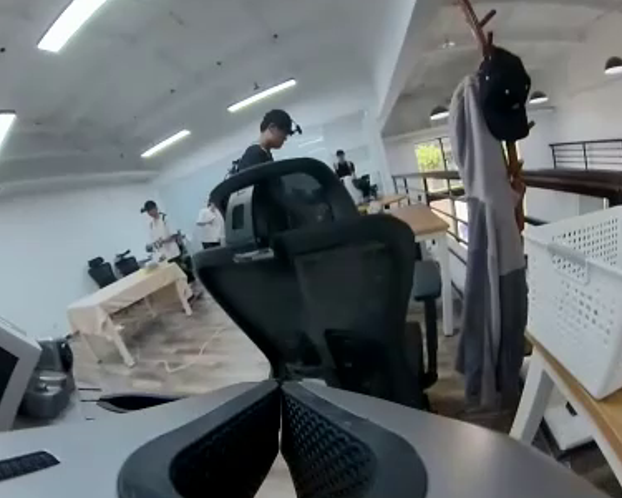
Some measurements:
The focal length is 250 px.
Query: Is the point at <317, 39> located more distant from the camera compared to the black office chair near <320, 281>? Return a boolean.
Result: True
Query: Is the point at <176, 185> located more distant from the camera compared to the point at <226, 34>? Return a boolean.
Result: True
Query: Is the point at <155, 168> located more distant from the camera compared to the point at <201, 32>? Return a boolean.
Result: True
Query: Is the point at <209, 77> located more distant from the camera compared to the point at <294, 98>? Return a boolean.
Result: False
